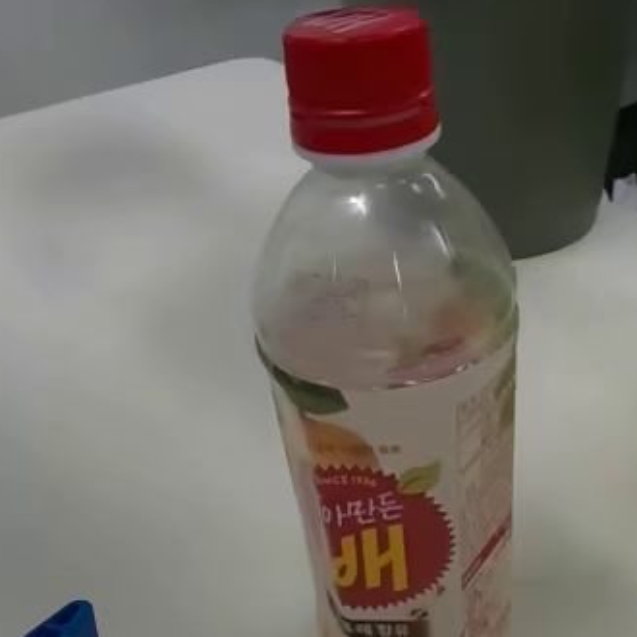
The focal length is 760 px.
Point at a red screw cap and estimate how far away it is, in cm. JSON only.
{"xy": [361, 78], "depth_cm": 14.6}
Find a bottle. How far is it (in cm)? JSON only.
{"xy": [390, 371], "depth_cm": 17.0}
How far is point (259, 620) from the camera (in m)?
0.29
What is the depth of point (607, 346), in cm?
41.6
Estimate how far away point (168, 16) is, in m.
1.69
